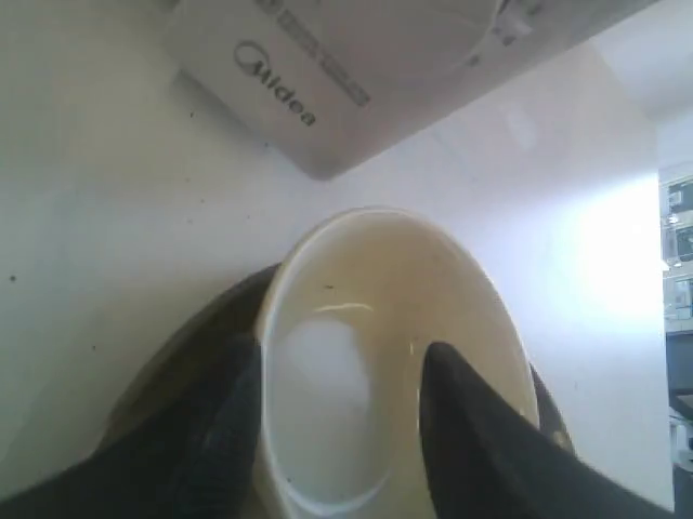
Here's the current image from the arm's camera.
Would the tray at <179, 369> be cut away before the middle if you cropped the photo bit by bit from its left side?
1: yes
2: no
1
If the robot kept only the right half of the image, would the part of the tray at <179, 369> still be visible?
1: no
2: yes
1
